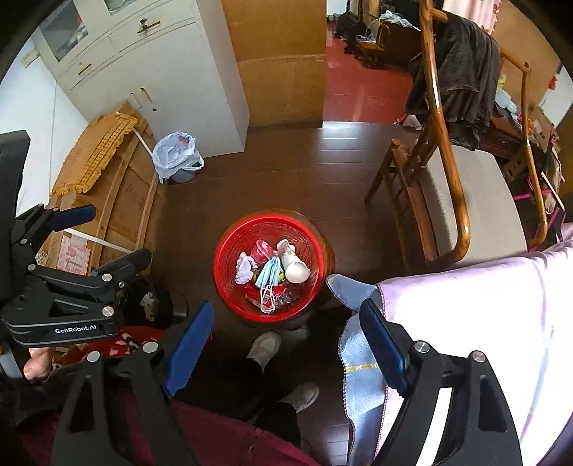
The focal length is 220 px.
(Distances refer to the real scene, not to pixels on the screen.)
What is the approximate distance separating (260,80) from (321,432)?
1.900 m

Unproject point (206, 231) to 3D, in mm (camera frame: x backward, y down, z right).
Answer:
(-1055, -67, -408)

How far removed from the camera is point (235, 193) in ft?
3.675

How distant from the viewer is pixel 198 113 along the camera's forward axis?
89.3cm

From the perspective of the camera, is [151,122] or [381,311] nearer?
[381,311]

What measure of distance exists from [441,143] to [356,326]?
47.0cm

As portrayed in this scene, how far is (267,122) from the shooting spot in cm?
141.0

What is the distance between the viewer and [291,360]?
847mm

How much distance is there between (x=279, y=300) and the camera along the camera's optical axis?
428 millimetres

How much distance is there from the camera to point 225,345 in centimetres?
87.5

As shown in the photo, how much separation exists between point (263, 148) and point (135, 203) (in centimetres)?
78.7

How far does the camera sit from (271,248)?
0.505 metres

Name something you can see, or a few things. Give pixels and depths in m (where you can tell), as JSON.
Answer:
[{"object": "white paper cup", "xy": [292, 260], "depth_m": 0.445}, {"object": "red mesh basket", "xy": [229, 251]}, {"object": "blue face mask", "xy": [270, 272], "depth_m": 0.452}, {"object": "white plastic bag", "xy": [177, 154]}, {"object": "wooden armchair", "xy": [462, 186]}, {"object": "cloth-covered table", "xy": [484, 323]}]

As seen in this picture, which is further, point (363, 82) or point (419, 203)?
point (363, 82)

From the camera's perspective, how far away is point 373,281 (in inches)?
36.26

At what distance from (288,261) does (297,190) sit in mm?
729

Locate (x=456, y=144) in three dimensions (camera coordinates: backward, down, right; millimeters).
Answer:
(-581, -373, 625)

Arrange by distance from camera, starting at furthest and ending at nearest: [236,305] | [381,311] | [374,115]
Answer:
[374,115] → [236,305] → [381,311]
